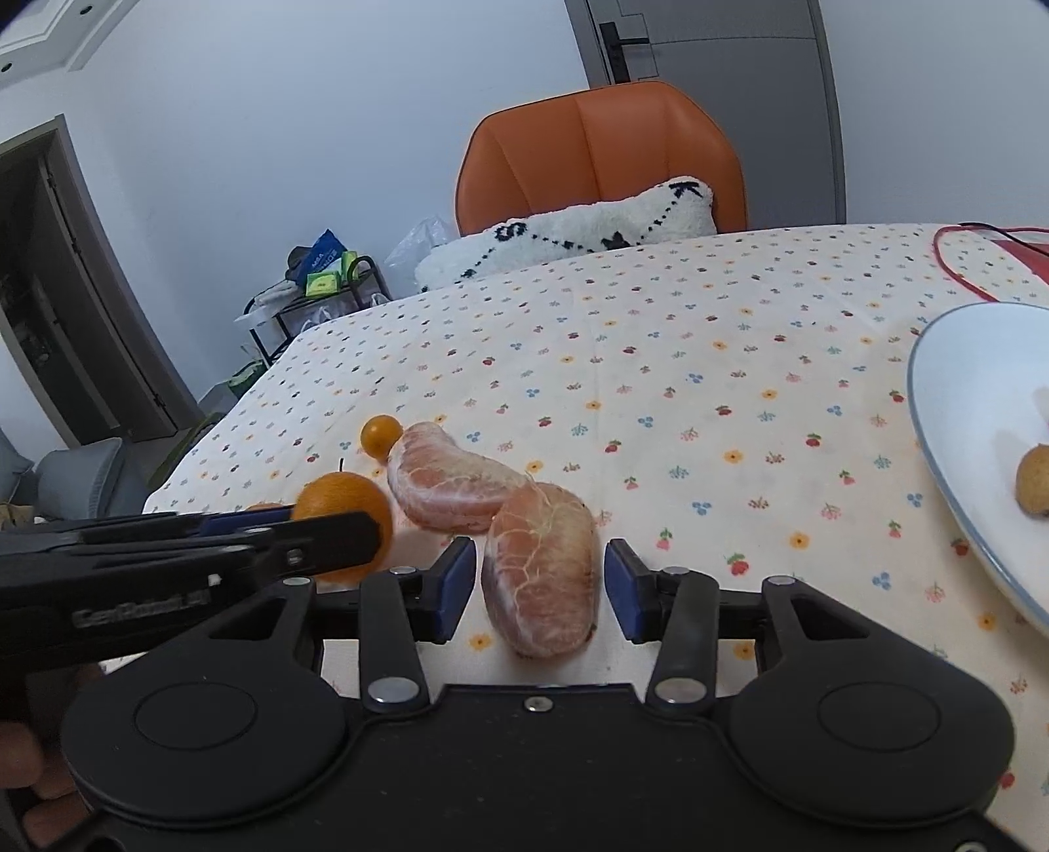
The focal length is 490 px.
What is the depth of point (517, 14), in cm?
119.6
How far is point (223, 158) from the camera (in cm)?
155.5
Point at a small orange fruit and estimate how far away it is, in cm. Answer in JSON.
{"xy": [380, 433], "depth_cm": 24.7}
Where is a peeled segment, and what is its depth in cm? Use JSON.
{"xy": [537, 572], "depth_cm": 12.9}
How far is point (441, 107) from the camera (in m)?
1.441
